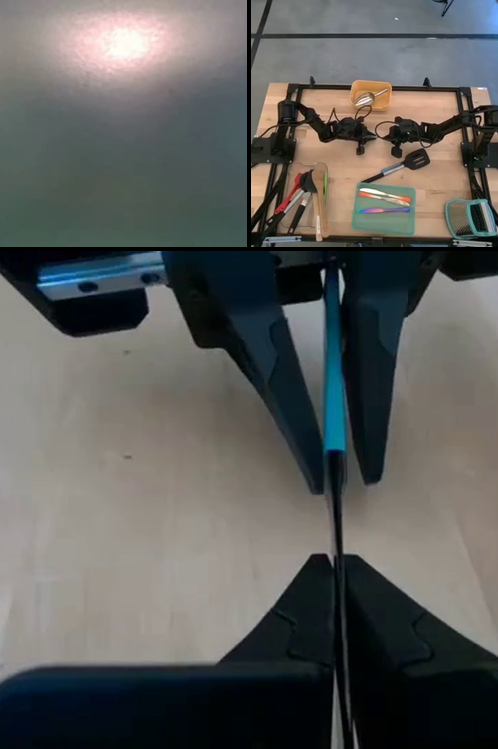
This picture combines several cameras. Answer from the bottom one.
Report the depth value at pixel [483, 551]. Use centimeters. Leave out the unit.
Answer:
14.5
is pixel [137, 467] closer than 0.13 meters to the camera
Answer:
no
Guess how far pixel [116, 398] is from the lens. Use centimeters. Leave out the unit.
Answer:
19.6
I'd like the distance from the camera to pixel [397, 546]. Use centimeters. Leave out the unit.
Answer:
14.8
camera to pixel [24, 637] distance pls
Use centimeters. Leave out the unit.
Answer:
13.9
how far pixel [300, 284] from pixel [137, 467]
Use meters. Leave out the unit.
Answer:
0.087
